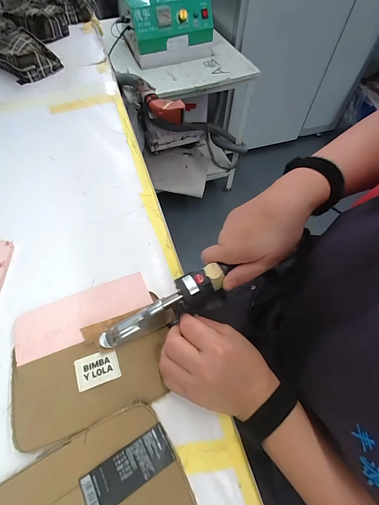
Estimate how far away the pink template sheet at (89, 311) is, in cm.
34.9
